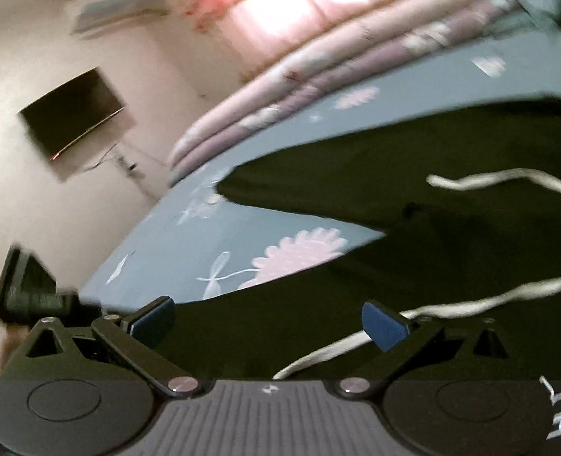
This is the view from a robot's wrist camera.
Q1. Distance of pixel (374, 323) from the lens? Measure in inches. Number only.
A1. 4.4

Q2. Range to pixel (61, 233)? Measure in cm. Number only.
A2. 139.5

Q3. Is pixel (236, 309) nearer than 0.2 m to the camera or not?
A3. no

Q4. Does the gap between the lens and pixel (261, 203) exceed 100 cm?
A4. no

